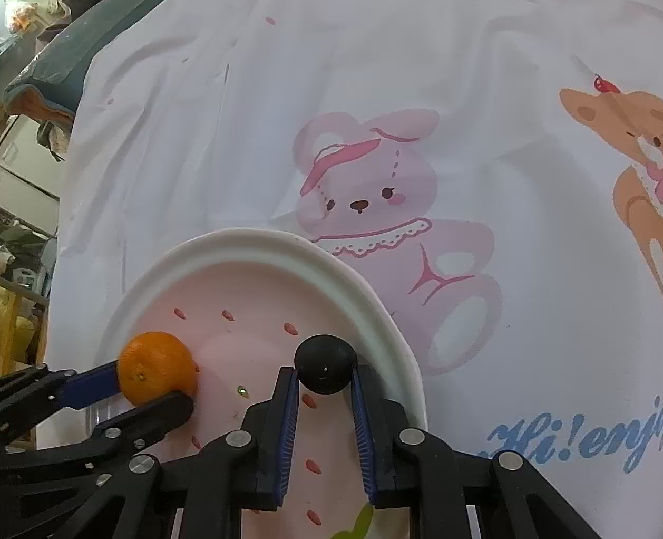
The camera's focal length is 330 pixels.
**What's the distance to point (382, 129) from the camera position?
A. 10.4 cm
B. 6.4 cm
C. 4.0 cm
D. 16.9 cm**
D. 16.9 cm

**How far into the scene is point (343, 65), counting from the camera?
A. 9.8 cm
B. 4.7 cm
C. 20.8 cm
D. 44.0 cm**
C. 20.8 cm

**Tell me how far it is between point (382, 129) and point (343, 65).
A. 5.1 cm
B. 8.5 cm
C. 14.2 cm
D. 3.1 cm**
B. 8.5 cm

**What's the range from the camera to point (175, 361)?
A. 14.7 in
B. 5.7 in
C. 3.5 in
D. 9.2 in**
B. 5.7 in

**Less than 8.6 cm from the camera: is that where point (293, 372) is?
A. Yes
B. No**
B. No

